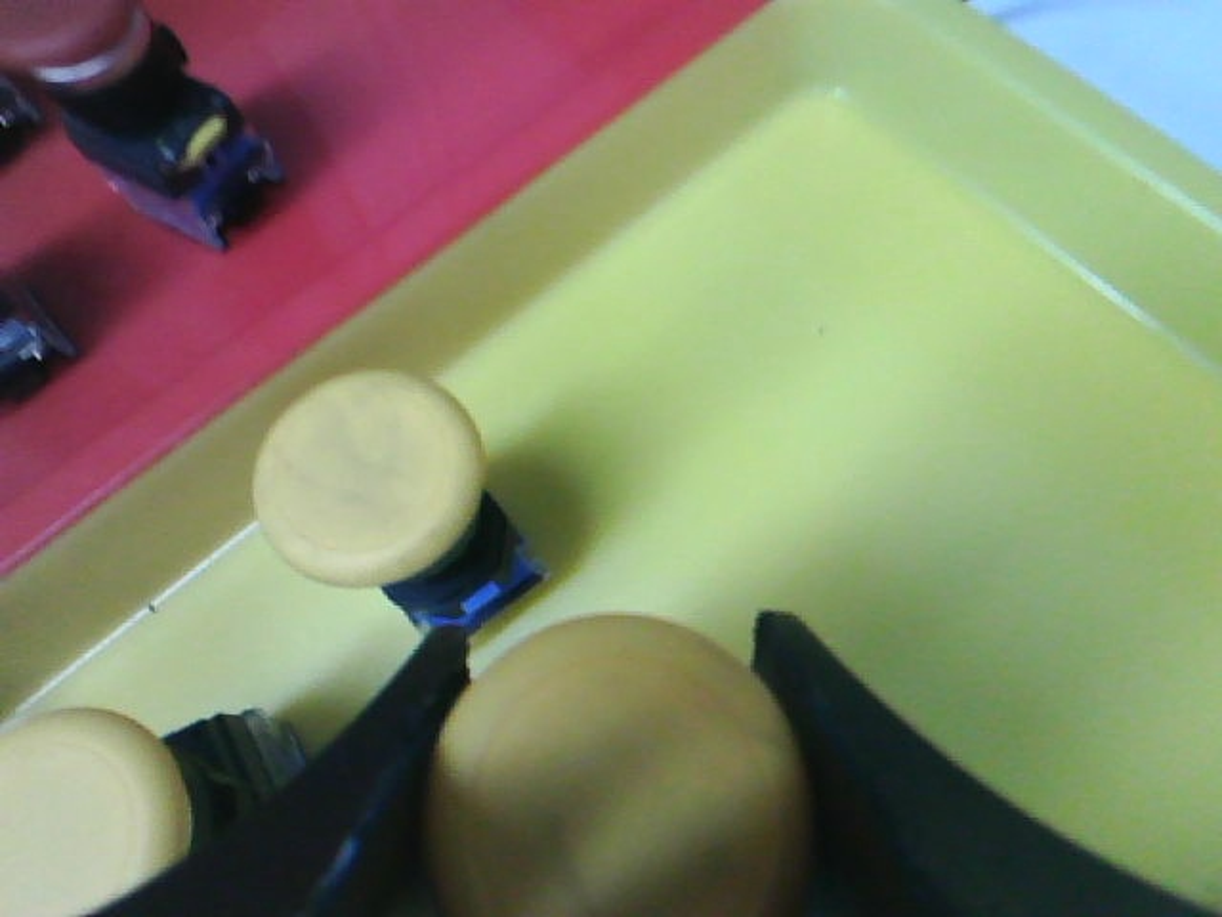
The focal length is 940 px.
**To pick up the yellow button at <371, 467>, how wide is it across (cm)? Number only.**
3.7

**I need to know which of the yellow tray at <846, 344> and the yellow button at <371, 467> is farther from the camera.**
yellow tray

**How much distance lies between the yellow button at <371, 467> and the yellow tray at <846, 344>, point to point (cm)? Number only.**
13.2

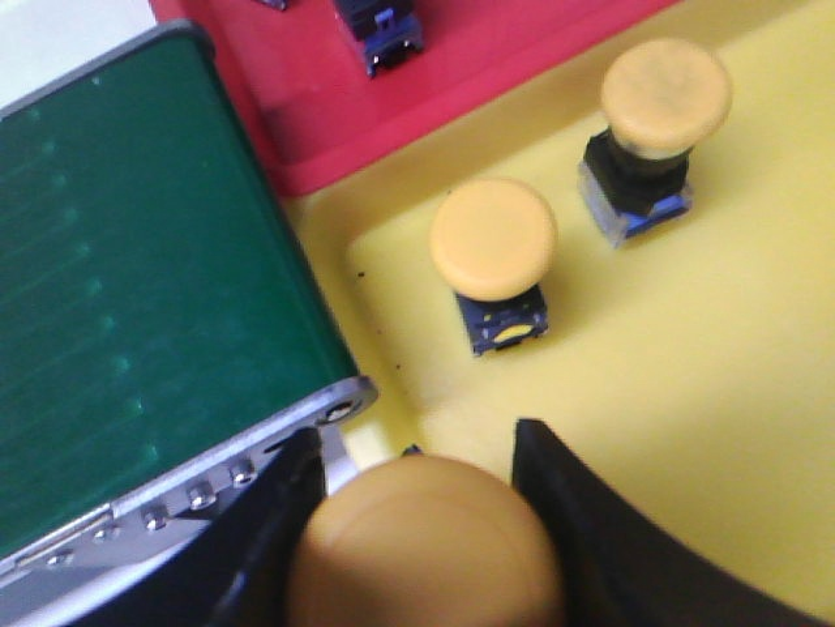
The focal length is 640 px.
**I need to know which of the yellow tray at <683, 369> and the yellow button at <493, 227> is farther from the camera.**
yellow tray

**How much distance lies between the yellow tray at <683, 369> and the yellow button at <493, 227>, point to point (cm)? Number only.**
10.5

